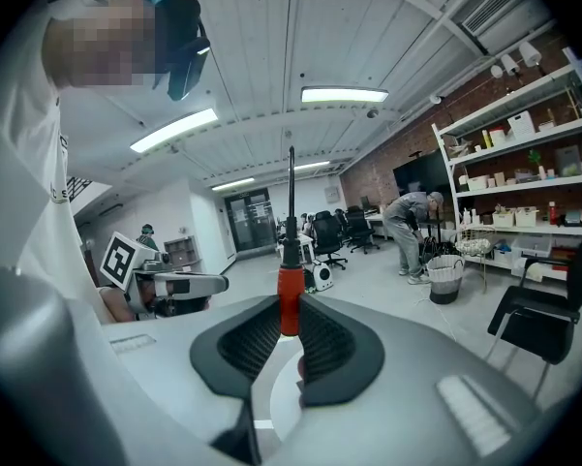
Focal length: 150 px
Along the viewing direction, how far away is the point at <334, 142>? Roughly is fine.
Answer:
That's 3.4 m.
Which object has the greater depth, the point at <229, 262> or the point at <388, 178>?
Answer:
I think the point at <229, 262>.
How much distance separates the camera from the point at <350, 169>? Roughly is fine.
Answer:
The point at <350, 169> sits about 4.6 m away.
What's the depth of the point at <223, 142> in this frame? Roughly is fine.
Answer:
That's 2.4 m.
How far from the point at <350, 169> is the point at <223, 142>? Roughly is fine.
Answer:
approx 4.0 m
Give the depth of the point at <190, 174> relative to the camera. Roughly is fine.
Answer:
Approximately 3.2 m.
